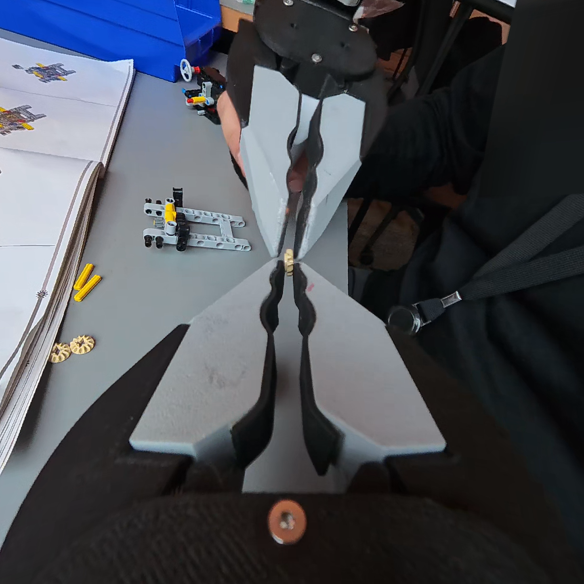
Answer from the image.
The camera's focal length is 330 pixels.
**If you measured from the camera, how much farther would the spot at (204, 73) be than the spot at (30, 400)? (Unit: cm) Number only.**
24.1

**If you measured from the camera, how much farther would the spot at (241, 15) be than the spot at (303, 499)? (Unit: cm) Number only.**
51.7

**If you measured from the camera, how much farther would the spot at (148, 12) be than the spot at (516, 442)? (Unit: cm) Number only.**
19.7

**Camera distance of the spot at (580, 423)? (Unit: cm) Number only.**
19.1

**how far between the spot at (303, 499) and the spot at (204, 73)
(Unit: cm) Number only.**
48.2

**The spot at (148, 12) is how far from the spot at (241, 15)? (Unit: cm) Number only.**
22.3

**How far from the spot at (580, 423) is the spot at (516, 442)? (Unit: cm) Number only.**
3.9

